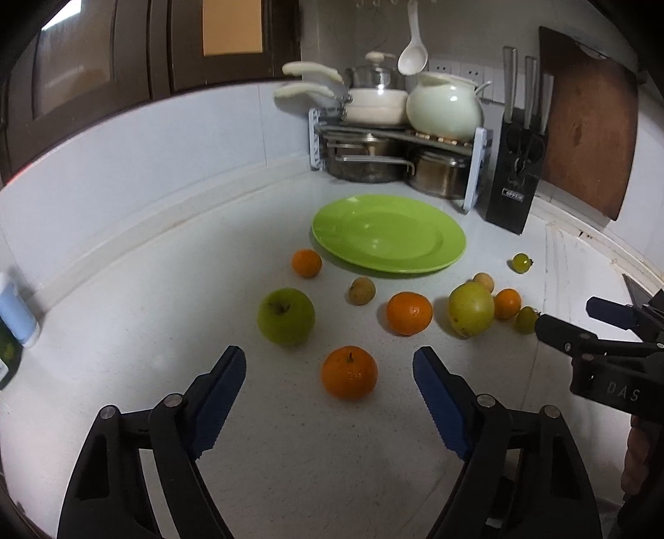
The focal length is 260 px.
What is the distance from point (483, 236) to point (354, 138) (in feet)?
1.038

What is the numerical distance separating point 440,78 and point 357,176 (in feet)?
0.940

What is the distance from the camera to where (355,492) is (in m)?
0.125

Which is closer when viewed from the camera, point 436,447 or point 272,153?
point 436,447

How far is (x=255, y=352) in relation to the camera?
0.217 metres

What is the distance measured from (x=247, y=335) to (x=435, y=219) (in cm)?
32.2

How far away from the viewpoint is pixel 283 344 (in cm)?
22.3

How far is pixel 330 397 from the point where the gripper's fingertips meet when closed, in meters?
0.076

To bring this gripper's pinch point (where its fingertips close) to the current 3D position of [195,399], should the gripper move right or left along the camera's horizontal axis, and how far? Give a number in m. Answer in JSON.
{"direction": "left", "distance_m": 0.043}

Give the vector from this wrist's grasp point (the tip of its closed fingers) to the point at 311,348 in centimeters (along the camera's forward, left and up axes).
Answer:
(9.0, 1.6, -2.4)

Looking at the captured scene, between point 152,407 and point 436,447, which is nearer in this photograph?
point 436,447

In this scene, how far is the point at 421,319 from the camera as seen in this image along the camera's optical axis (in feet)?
0.681

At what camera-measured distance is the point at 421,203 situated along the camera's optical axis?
15.91 inches

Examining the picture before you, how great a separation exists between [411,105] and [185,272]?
0.473 m

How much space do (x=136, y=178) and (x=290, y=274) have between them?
1.133ft

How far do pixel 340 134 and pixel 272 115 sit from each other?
0.165 meters

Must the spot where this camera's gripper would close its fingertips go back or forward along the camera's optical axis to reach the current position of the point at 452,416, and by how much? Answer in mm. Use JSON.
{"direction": "back", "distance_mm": 64}

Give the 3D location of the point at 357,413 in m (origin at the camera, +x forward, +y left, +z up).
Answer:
(0.172, -0.022, -0.099)

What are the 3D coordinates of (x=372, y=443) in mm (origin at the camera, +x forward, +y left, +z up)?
(153, -31, -115)

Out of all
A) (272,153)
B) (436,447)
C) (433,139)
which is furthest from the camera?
(272,153)

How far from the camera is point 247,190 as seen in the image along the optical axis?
51.4cm

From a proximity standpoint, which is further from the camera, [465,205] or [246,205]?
[246,205]

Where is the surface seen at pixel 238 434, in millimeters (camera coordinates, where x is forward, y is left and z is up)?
(158, 67, -115)

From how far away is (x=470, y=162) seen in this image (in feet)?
1.352

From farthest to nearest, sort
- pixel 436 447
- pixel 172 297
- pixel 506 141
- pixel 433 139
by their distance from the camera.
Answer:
pixel 433 139 → pixel 506 141 → pixel 172 297 → pixel 436 447

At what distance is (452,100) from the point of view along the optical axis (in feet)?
1.041

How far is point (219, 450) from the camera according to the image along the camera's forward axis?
0.146 metres
